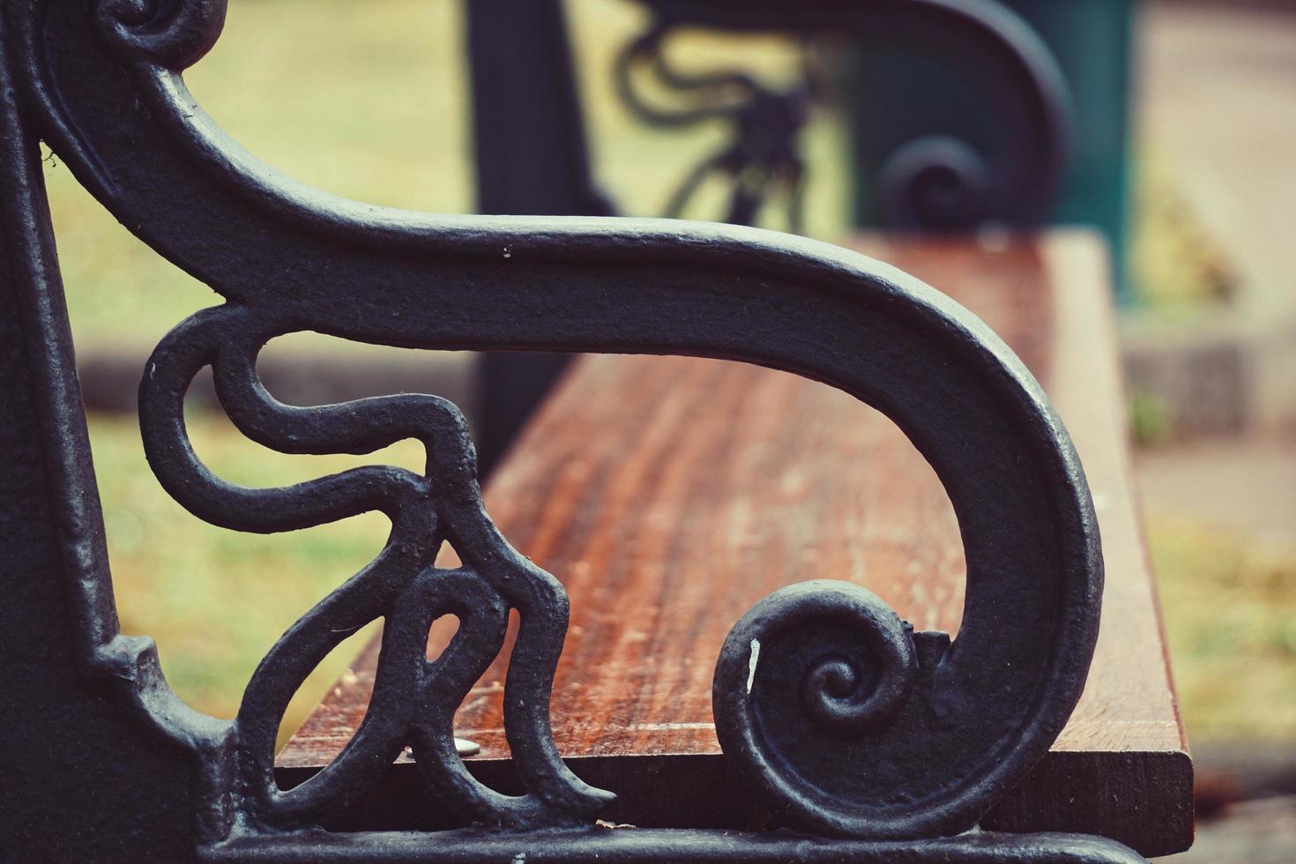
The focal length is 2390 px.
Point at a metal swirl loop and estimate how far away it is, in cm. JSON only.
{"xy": [810, 697], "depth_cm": 90.4}
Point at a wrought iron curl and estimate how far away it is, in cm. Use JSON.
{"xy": [374, 588], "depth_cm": 91.7}
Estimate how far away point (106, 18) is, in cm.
88.2
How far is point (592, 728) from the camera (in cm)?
99.6
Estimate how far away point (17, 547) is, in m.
0.912
